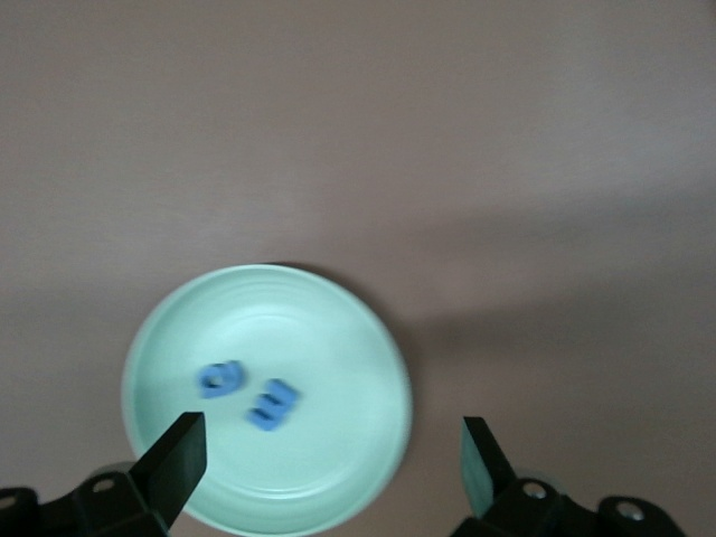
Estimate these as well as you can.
In the actual world, the blue rounded a-like letter at (219, 378) is how far from point (403, 318), in centimeters?
14.3 cm

Please compute the straight-line distance between point (584, 110) and point (237, 167). Report lengths in centimeters.
24.8 cm

Looking at this photo, what's the depth of point (257, 156), in centimeters?
31.1 cm

